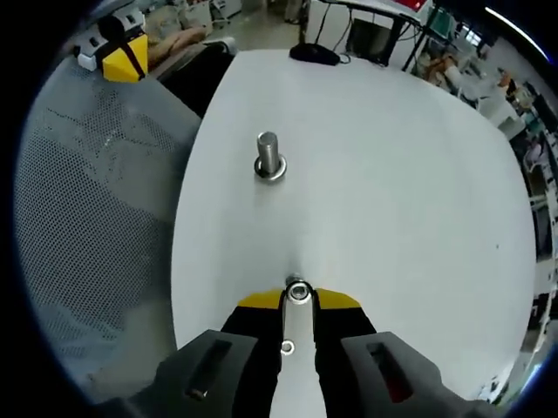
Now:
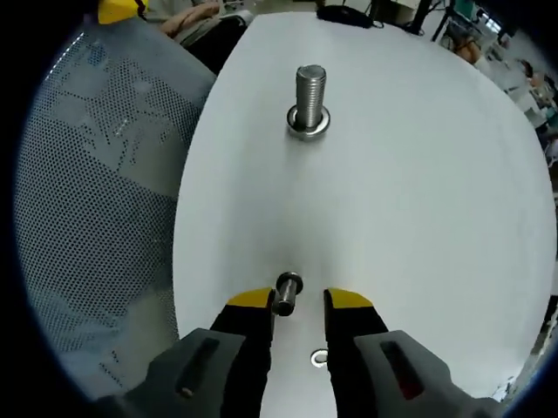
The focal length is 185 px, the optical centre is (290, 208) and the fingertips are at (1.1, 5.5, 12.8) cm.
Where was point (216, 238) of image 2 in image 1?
[209, 258]
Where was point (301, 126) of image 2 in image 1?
[265, 172]
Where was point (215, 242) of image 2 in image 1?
[209, 262]
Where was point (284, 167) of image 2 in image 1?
[254, 205]
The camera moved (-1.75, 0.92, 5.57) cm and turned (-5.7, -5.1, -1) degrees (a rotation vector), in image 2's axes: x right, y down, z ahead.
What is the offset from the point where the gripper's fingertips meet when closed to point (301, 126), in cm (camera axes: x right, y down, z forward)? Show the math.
Match in image 1: (265, 172)
Lens distortion: too large to triangulate
Estimated depth ≈ 14.2 cm
Right of the camera ≈ 0.9 cm
Down from the camera ≈ -6.8 cm
From the fingertips = (right, down, depth) - fingertips = (0.9, -6.8, 14.2) - (1.1, 5.5, 12.8) = (-0.2, -12.3, 1.4) cm
Between the fingers? no
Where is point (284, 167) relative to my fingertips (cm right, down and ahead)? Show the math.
Match in image 1: (254, 205)
Lens distortion: small
With the camera's turn undone = (254, 205) rotated by (5.7, 5.1, 1) degrees = (271, 186)
Shift in y = 186 - 167 = 19 px
Pixels from centre = 186 - 208 = -22 px
Depth = (focal length × move down - pixels from centre × move ahead) / shift = (185 × 0.92 - (-22) × 5.57) / 19 = (170.2 - (-122.54)) / 19 = 292.74 / 19 = 15.4 cm
Right of the camera = (x - centre x) × depth / focal length = (284 - 290) × 15.4 / 185 = -0.5 cm
Down from the camera = (y - centre y) × depth / focal length = (167 - 208) × 15.4 / 185 = -3.4 cm
From the fingertips = (right, down, depth) - fingertips = (-0.5, -3.4, 15.4) - (1.1, 5.5, 12.8) = (-1.6, -8.9, 2.6) cm
Between the fingers? no
